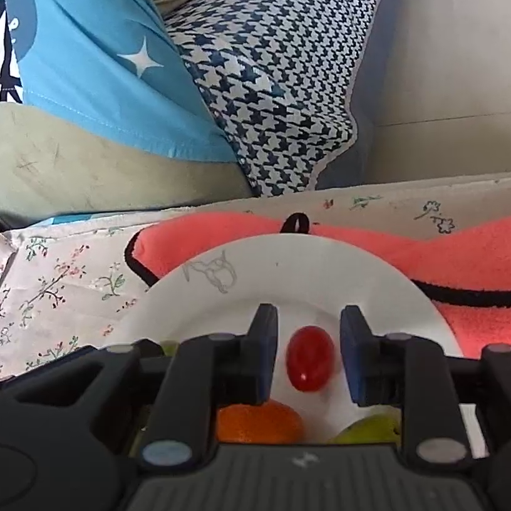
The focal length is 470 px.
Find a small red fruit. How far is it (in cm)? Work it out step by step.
Position in the image: (311, 359)
Endpoints: (310, 325), (310, 392)
Size in the image = 392 - 325 = 67 px
Physical size: about 2.8 cm
Distance = focal length * physical size / size in the image = 470 * 2.8 / 67 = 19.6 cm
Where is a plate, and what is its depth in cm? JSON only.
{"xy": [280, 280], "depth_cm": 21.3}
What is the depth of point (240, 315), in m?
0.217
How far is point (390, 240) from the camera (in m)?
0.216
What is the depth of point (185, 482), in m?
0.050
